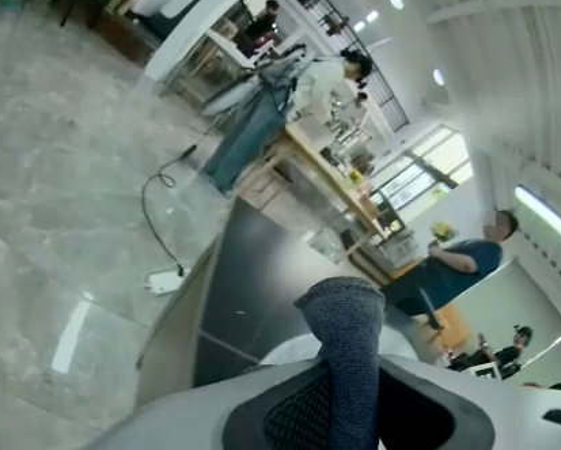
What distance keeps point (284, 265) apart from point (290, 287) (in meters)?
0.039

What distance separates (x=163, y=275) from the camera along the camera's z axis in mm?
1015

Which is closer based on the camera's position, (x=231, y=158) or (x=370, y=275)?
(x=231, y=158)

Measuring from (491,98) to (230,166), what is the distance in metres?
3.439

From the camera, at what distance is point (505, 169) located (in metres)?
2.170

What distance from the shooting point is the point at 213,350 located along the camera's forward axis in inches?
6.36

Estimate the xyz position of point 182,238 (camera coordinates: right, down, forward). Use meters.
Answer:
(-0.601, 0.071, 1.278)

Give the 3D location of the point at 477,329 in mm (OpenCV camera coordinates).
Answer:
(3881, 2093, 2538)

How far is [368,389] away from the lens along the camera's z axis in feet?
0.201

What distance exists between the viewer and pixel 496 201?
9.772 feet

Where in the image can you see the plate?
[280, 351]

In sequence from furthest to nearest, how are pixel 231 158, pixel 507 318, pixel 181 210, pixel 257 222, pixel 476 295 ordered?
pixel 476 295, pixel 507 318, pixel 231 158, pixel 181 210, pixel 257 222

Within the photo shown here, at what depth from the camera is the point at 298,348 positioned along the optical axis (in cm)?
18.8

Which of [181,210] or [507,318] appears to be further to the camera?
[507,318]

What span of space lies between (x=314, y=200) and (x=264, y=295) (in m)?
3.212

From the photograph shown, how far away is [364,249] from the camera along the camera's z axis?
11.993ft

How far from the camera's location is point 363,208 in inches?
77.03

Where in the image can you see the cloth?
[348,354]

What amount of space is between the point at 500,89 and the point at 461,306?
421.5cm
